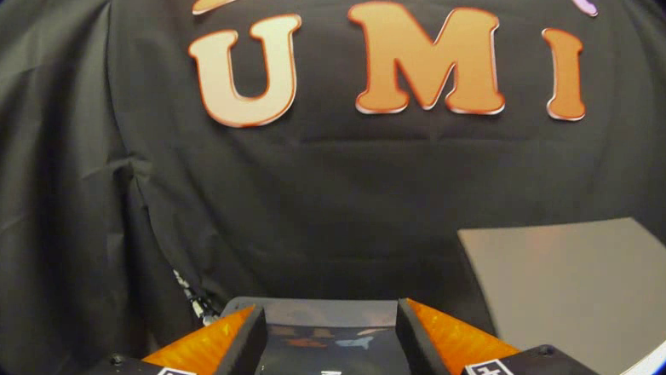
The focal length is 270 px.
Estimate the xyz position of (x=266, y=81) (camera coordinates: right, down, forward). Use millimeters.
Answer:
(-151, -277, 568)

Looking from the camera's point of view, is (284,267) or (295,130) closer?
(295,130)

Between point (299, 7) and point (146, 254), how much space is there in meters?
0.869

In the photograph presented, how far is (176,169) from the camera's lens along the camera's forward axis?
682mm

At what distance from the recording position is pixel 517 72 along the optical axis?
477 mm

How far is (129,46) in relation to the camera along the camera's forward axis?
1.668ft

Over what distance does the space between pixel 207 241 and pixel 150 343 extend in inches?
18.73

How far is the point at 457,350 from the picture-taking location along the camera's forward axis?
82 mm

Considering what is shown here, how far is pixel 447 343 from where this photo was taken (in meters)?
0.090

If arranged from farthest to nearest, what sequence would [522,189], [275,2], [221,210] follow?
[221,210] > [522,189] > [275,2]

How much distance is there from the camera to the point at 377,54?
513 millimetres

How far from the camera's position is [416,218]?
2.161 ft

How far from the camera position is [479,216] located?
635 mm

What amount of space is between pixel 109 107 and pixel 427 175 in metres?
0.869

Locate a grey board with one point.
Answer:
(577, 290)

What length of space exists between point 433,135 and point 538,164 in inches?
12.46

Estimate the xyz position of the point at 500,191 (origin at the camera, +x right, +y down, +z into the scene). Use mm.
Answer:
(424, 9, 603)

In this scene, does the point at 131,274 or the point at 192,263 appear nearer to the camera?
the point at 131,274
